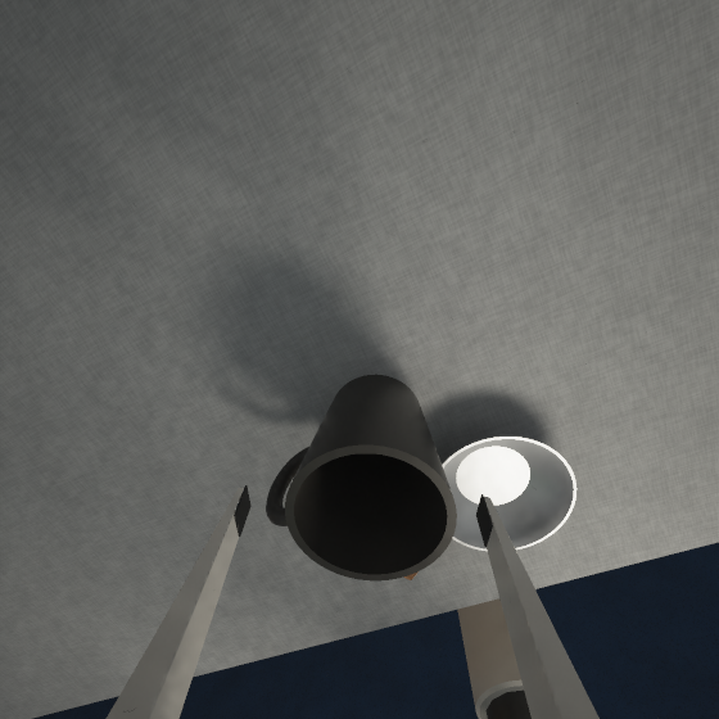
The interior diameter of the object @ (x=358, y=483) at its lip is 7.6 cm.
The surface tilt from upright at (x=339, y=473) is 5°.
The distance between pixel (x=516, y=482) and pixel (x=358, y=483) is 12.4 cm.
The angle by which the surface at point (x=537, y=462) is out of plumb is 52°.
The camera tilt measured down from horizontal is 69°.
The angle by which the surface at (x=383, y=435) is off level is 86°.
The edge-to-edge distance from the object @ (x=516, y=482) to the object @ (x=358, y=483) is 1.4 cm.
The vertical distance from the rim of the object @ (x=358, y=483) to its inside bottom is 9.5 cm.
